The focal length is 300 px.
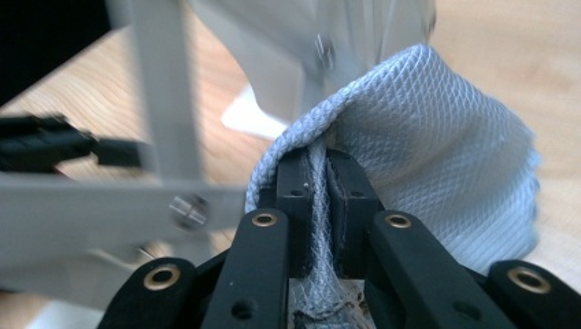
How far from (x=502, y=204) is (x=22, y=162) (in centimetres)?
26.1

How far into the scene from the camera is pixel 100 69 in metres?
0.37

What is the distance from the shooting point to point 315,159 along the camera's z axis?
0.321ft

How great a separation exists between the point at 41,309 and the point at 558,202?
0.976 feet

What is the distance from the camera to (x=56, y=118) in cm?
20.2

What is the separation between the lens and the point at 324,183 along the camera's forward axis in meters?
0.09

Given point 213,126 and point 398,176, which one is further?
point 213,126

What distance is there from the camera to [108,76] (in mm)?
350

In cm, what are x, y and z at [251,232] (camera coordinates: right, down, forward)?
(-0.9, 1.5, 6.7)

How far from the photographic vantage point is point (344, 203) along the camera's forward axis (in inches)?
3.02

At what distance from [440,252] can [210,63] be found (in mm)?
294

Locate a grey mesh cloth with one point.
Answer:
(424,136)

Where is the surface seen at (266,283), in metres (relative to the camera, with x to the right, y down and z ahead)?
(-0.004, 0.021, 0.053)

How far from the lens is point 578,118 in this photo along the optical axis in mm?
163

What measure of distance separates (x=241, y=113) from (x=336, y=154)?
0.16 m

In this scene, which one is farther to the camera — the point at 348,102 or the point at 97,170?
the point at 97,170

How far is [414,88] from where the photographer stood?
0.09m

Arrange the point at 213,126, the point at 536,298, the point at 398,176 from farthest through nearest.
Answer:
the point at 213,126
the point at 398,176
the point at 536,298
